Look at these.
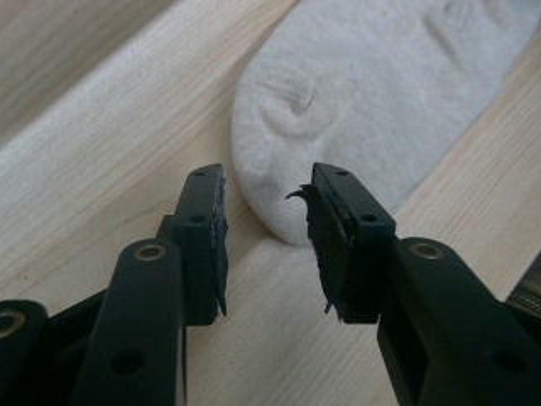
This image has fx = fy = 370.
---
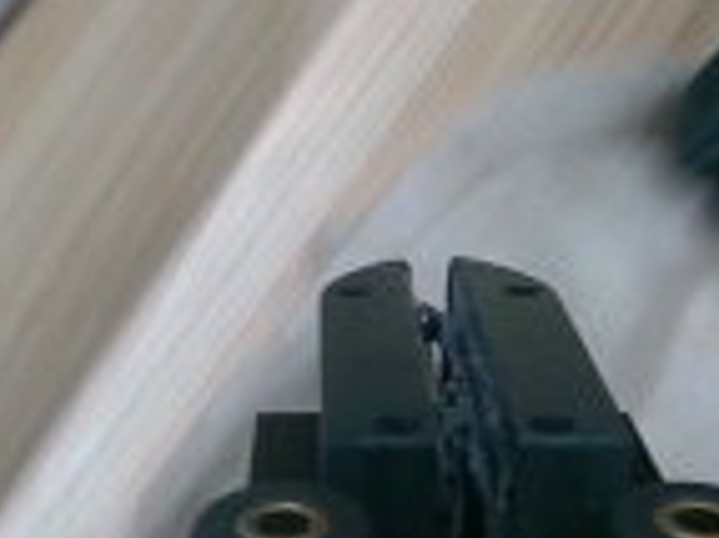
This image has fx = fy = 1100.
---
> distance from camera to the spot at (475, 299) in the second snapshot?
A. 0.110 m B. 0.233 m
A
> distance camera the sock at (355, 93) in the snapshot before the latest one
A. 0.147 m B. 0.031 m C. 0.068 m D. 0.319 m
A
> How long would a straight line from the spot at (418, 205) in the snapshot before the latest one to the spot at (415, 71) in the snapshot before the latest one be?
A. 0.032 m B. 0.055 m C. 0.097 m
B
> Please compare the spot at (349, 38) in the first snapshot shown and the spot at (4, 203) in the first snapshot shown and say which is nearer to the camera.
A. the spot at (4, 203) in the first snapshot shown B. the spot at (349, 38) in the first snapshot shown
A
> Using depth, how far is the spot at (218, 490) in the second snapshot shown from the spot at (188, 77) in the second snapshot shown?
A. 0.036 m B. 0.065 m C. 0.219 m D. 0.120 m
B
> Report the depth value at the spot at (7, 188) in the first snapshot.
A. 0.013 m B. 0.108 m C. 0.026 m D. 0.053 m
B
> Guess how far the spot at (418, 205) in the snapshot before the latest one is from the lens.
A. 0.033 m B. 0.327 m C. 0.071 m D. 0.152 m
D
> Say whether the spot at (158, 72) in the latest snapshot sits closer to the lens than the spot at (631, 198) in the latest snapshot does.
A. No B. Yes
A
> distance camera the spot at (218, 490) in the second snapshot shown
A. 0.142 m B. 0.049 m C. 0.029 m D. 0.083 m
A
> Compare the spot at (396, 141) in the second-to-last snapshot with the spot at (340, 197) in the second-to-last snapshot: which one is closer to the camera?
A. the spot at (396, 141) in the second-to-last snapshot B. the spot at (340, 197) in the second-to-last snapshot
B
